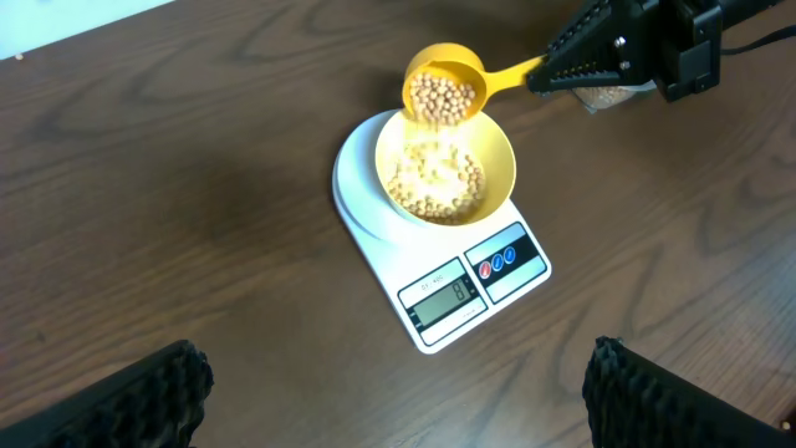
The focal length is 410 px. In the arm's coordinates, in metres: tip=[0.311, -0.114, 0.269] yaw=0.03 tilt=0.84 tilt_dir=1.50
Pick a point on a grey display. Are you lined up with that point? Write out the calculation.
Grey display: at (444, 295)
Going straight down, the gripper lands at: (362, 380)
Error right in the picture ≈ 0.069 m
Error up in the picture ≈ 0.072 m
Picture right, in the arm's axes = (cos(yaw), sin(yaw)) = (cos(0.03), sin(0.03)) = (1.000, 0.030)
Picture up, in the arm's axes = (-sin(yaw), cos(yaw)) = (-0.030, 1.000)
Move = error right * picture right + error up * picture up = 0.069 * (1.000, 0.030) + 0.072 * (-0.030, 1.000) = (0.067, 0.074) m
Target = tip + move = (0.311, -0.114) + (0.067, 0.074) = (0.378, -0.040) m
Length of the move = sqrt(0.067^2 + 0.074^2) = 0.100 m
Lined up (within 0.02 m)? 0.100 >= 0.02, so no
